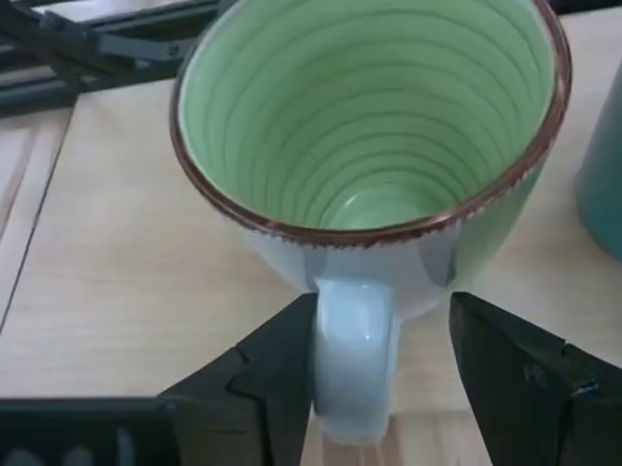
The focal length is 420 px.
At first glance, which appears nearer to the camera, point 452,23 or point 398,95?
point 452,23

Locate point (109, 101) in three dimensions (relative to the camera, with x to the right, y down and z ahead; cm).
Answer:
(-12.3, -8.1, 26.8)

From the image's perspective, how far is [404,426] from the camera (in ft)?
0.628

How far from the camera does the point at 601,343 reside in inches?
5.77

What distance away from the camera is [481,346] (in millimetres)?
83

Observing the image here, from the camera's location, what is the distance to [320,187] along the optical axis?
0.151 metres

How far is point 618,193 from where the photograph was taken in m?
0.136

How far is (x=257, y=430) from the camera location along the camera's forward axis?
0.191ft

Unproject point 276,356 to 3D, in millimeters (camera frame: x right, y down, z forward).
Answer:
(-6, 21, 71)

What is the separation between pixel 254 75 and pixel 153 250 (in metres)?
0.122

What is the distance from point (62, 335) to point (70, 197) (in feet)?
0.257

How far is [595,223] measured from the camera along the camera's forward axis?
15.7cm

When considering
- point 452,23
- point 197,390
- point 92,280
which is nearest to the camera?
point 197,390

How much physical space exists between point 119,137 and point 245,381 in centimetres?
22.6

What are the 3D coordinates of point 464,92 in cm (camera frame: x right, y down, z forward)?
(4.5, -4.1, 12.1)

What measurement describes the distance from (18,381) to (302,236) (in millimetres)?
184

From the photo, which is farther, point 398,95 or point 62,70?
point 62,70

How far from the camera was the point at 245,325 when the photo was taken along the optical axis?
0.183 meters

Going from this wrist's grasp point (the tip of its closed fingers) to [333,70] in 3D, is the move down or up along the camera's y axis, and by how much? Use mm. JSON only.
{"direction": "up", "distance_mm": 69}

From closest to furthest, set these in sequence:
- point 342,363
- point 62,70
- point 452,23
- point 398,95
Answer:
point 342,363 < point 452,23 < point 398,95 < point 62,70

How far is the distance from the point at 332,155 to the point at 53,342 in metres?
0.156

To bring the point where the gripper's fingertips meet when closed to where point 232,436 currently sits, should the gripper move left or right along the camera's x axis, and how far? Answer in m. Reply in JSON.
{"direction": "left", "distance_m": 0.028}

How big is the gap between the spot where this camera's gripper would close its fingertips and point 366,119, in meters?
0.066

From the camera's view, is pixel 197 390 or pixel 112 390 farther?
pixel 112 390

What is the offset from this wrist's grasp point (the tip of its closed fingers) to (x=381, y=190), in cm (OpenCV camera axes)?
(0.8, -3.5, 5.1)

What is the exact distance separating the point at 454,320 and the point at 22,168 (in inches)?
13.55

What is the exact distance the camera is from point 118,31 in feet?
1.100
